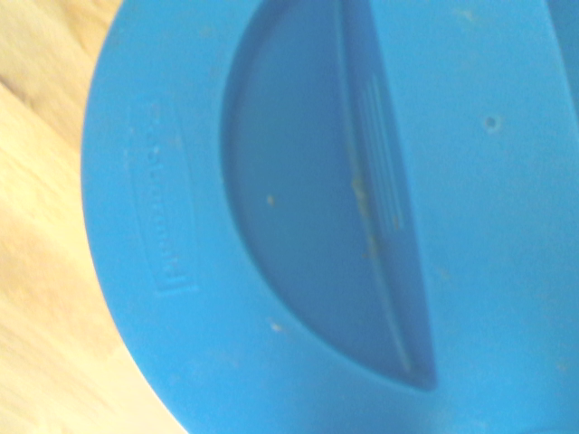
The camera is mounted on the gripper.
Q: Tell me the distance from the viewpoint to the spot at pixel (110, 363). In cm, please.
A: 40.6 cm.
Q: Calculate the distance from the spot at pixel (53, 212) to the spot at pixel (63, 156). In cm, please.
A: 3.9 cm.
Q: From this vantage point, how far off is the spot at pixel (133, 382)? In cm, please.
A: 41.5 cm.
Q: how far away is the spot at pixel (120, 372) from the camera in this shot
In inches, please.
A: 16.1 in.
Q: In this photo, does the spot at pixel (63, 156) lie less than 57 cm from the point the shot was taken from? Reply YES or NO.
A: YES.
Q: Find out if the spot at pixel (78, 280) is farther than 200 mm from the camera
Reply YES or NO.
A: YES.
